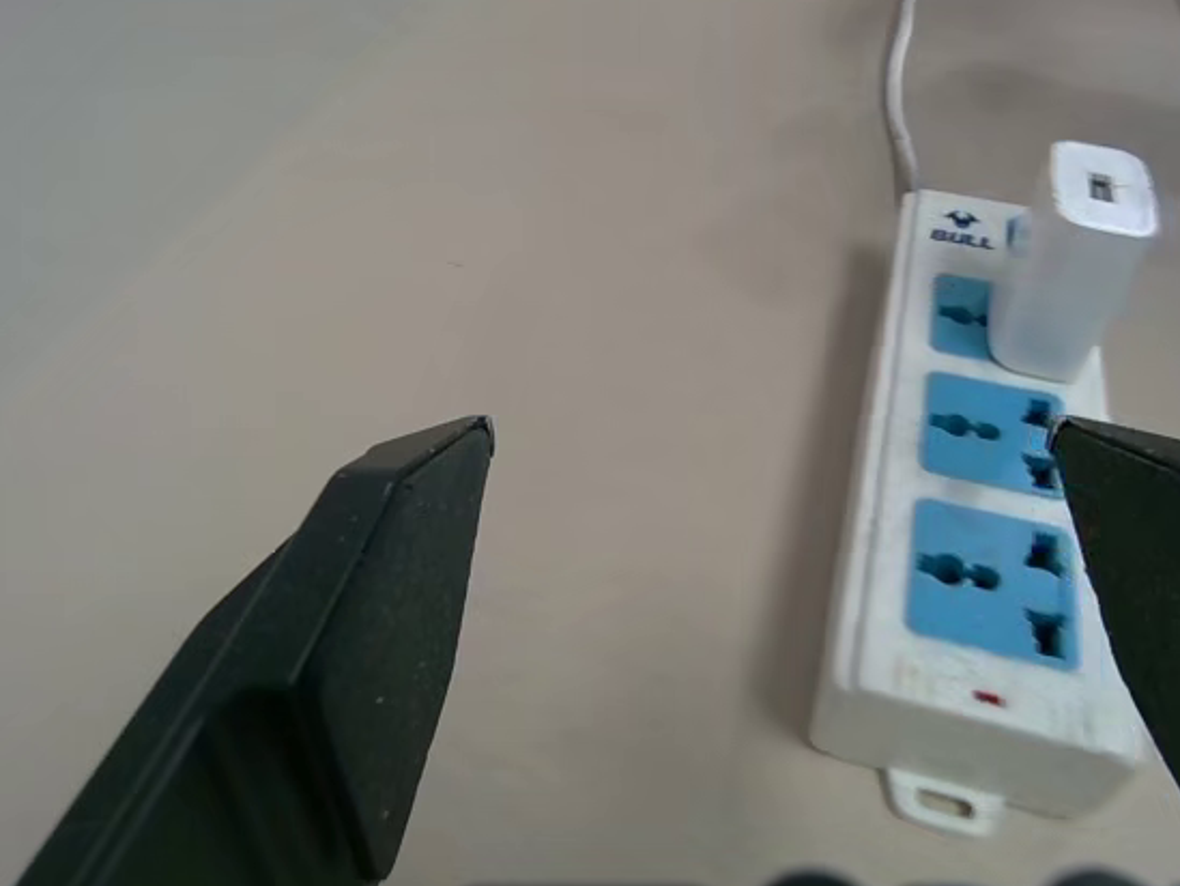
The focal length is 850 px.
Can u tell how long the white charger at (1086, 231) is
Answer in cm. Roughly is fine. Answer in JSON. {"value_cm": 6}
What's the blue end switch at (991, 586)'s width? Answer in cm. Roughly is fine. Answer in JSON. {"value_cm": 3}
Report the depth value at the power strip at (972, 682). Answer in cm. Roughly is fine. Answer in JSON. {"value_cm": 16}
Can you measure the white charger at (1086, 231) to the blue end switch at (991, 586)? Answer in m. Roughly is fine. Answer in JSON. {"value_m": 0.08}
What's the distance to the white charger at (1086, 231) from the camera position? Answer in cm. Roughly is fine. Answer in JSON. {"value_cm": 18}
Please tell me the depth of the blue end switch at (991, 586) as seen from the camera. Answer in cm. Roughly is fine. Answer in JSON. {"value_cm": 18}
